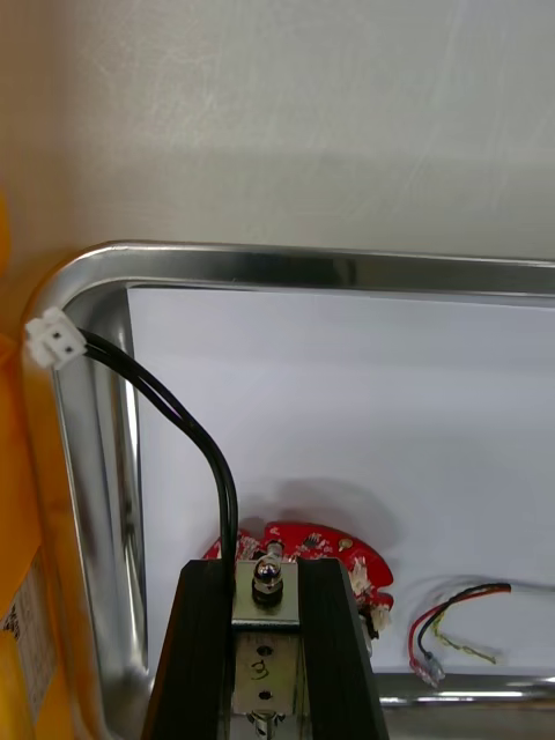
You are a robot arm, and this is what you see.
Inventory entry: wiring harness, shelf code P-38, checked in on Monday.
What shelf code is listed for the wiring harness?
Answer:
The wiring harness has shelf code P-38.
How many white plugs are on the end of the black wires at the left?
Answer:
Just one.
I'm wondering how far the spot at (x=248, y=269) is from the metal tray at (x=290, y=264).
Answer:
My estimate is 0.5 inches.
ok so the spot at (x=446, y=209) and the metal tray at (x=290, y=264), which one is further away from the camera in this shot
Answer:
Farther: the spot at (x=446, y=209)
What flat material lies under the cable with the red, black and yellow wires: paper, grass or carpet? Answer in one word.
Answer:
Paper
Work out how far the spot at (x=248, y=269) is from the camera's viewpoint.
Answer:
Around 5.3 inches.
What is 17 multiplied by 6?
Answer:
17 multiplied by 6 is 102.
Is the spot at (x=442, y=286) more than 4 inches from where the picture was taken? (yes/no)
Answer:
yes
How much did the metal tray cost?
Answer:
Can't tell from the photo.
